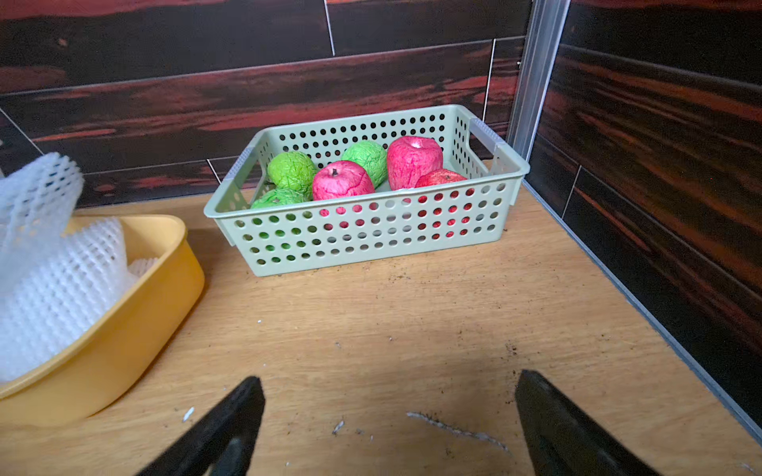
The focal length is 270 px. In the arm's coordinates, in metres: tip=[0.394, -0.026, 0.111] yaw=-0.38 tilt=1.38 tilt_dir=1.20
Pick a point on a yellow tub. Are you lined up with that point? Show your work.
Yellow tub: pixel (135, 329)
Going straight down, the gripper lands at: (399, 473)
Offset right in the picture ≈ -0.191 m
Offset up in the picture ≈ 0.072 m
Picture right, in the arm's axes = (cos(yaw), sin(yaw)) = (cos(-0.38), sin(-0.38)) = (0.929, -0.371)
Picture up, in the arm's axes = (-sin(yaw), cos(yaw)) = (0.371, 0.929)
Move = offset right * picture right + offset up * picture up = -0.191 * (0.929, -0.371) + 0.072 * (0.371, 0.929) = (-0.151, 0.138) m
New position = tip + move = (0.394, -0.026) + (-0.151, 0.138) = (0.243, 0.112) m
Distance to move = sqrt((-0.151)^2 + 0.138^2) = 0.205 m
Lined up (within 0.02 m)? 0.205 >= 0.02, so no
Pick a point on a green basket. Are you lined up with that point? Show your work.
Green basket: pixel (362, 202)
Going straight down, the gripper lands at: (399, 473)
Offset right in the picture ≈ -0.024 m
Offset up in the picture ≈ 0.164 m
Picture right, in the arm's axes = (cos(yaw), sin(yaw)) = (cos(-0.38), sin(-0.38)) = (0.929, -0.371)
Picture up, in the arm's axes = (-sin(yaw), cos(yaw)) = (0.371, 0.929)
Move = offset right * picture right + offset up * picture up = -0.024 * (0.929, -0.371) + 0.164 * (0.371, 0.929) = (0.039, 0.161) m
New position = tip + move = (0.394, -0.026) + (0.039, 0.161) = (0.433, 0.135) m
Distance to move = sqrt(0.039^2 + 0.161^2) = 0.166 m
Lined up (within 0.02 m)? 0.166 >= 0.02, so no
